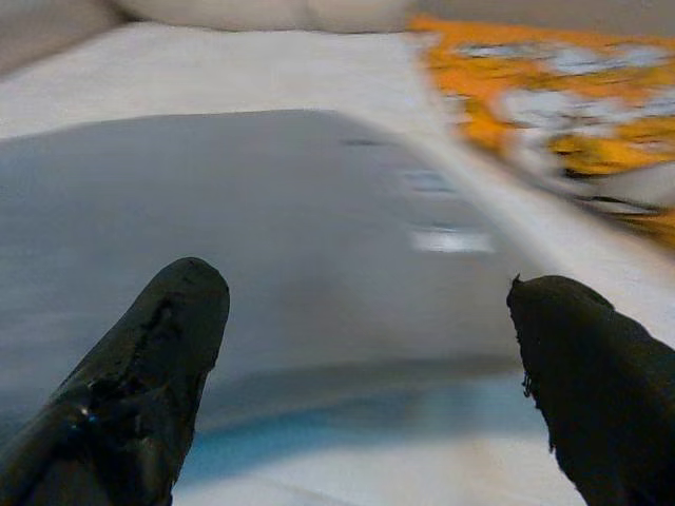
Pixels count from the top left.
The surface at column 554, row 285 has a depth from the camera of 9 centimetres.
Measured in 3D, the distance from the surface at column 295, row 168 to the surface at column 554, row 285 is 14 centimetres.
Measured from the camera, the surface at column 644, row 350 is 7 centimetres away.
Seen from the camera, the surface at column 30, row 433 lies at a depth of 5 centimetres.
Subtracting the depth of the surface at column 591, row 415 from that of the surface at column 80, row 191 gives 11 centimetres.
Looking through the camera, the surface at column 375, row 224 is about 20 centimetres away.
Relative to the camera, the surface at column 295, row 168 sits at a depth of 21 centimetres.
